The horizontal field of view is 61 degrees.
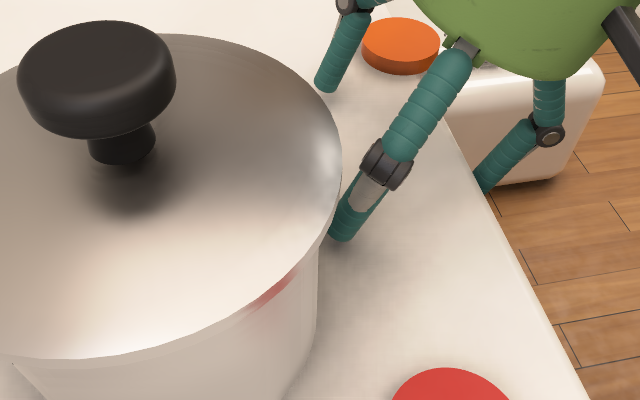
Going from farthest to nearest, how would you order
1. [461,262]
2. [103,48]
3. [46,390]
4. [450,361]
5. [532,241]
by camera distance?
[532,241]
[461,262]
[450,361]
[46,390]
[103,48]

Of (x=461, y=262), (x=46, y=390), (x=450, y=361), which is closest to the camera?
(x=46, y=390)

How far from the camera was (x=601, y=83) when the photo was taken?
1.206 metres

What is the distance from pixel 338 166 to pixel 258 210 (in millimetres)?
28

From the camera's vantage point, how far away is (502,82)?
1168mm

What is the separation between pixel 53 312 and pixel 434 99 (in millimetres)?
135

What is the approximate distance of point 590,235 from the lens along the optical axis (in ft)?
4.387

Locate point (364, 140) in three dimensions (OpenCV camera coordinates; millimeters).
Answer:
(24, -32, 291)

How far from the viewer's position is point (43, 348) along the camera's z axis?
0.115 m

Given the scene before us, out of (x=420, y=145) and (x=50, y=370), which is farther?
(x=420, y=145)

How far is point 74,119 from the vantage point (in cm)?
12.1

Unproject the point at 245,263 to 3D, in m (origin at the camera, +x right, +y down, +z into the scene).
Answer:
(-0.017, 0.015, 0.128)

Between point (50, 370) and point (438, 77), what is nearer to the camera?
point (50, 370)

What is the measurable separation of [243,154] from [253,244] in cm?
3.0

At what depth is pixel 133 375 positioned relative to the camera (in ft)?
0.451

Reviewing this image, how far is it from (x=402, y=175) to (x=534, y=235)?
1.247m

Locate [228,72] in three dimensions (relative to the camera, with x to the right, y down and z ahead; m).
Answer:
(-0.029, -0.041, 0.174)

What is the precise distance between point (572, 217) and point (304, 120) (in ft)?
4.503

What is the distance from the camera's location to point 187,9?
14.64 inches

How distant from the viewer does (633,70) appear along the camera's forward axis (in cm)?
17.4

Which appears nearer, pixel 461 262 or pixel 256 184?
pixel 256 184

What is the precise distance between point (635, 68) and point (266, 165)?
0.400 ft

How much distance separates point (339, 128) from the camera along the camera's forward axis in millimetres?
297
